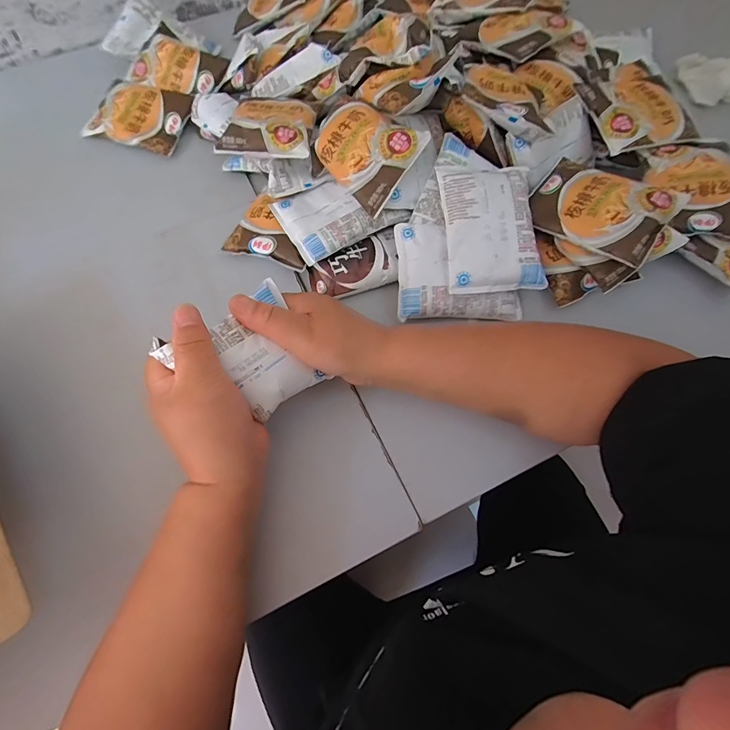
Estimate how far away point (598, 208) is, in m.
0.38
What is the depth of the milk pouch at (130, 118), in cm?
49.9
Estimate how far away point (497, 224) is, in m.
0.38
